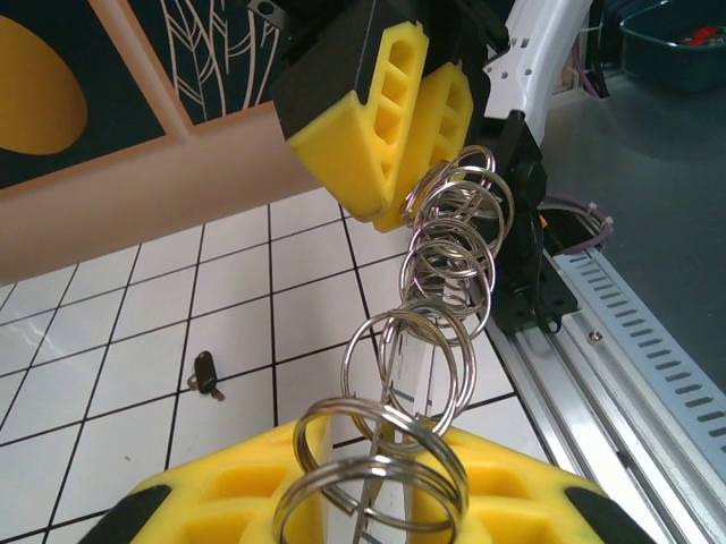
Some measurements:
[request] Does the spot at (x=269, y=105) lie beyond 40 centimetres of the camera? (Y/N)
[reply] Y
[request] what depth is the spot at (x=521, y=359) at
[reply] 38.0 centimetres
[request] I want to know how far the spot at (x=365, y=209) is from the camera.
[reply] 15.2 centimetres
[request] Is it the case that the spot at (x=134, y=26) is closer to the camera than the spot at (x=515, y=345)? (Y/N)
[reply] N
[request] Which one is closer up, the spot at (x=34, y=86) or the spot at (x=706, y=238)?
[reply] The spot at (x=706, y=238)
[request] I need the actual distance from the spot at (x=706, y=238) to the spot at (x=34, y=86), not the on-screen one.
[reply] 79.4 centimetres
